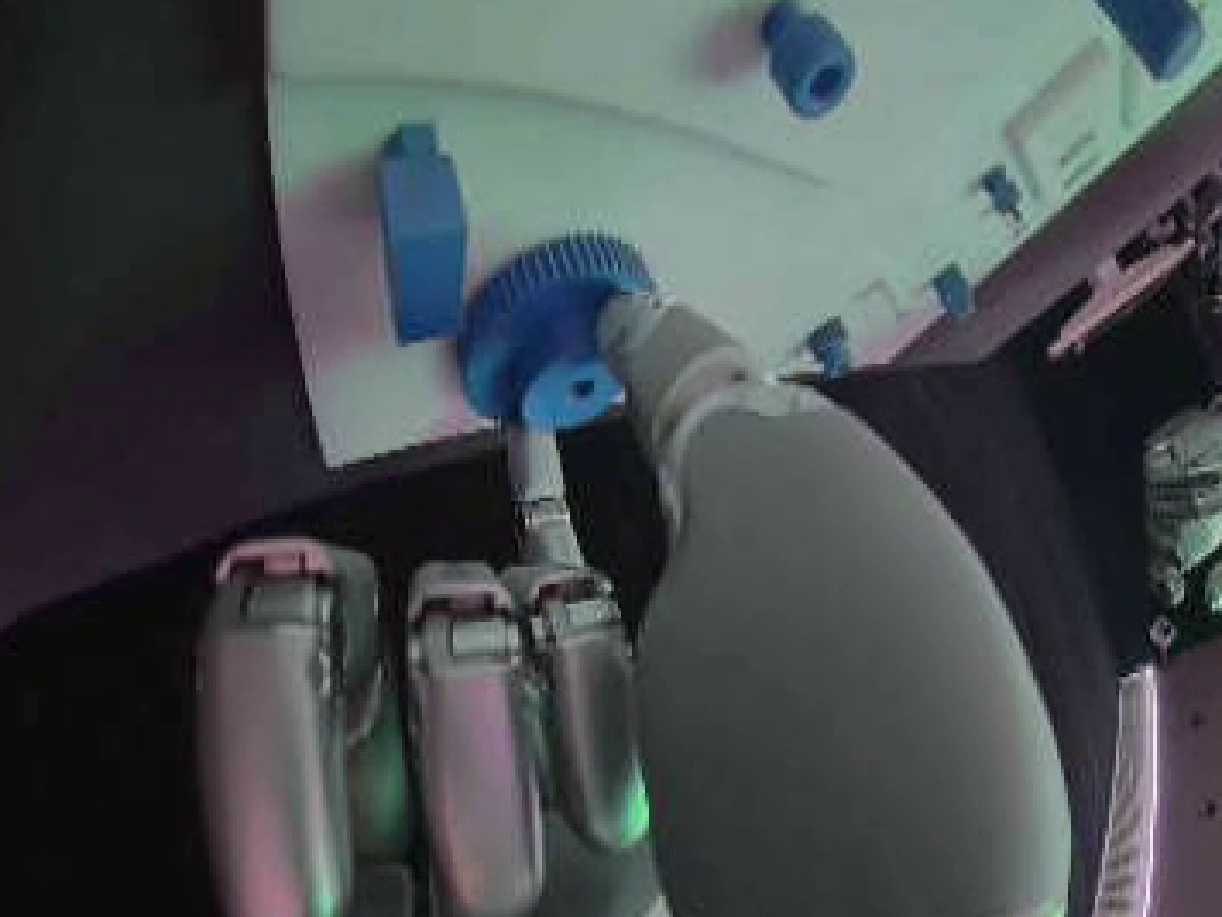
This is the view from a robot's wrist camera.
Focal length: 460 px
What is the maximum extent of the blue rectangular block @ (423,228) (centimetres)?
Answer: 3.1
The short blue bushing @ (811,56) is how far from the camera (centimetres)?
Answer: 5.7
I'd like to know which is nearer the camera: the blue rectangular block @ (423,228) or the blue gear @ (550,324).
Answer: blue rectangular block
